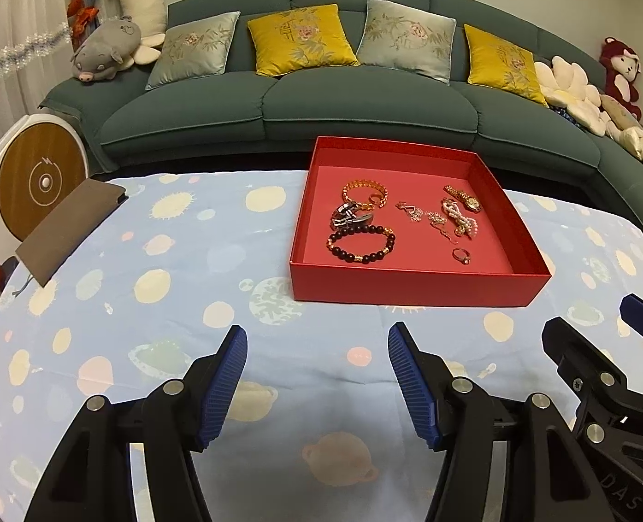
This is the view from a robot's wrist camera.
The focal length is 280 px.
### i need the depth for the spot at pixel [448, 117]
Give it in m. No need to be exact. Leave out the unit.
0.75

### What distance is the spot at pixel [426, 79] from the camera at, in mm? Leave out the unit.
891

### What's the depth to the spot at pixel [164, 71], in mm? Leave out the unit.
930

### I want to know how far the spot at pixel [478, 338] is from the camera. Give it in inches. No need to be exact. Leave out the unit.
9

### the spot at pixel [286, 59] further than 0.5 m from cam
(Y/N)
Y.

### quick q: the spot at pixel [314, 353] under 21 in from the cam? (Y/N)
Y.

